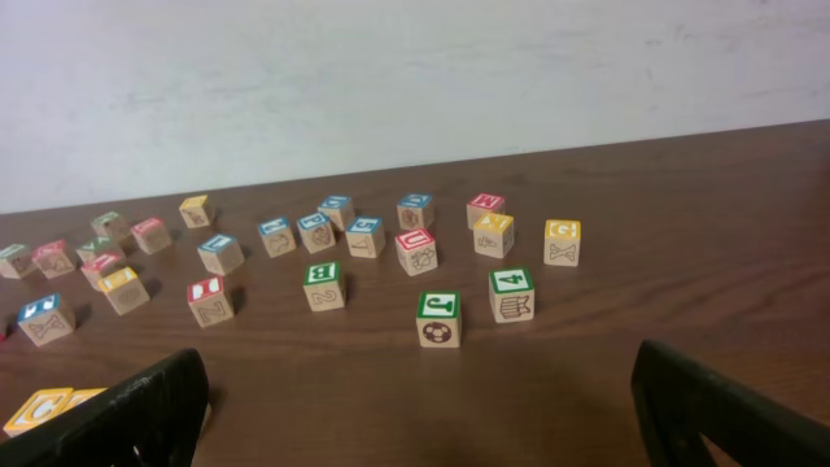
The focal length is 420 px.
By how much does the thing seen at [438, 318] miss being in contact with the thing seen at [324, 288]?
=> roughly 77 millimetres
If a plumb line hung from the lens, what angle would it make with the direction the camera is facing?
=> roughly 58°
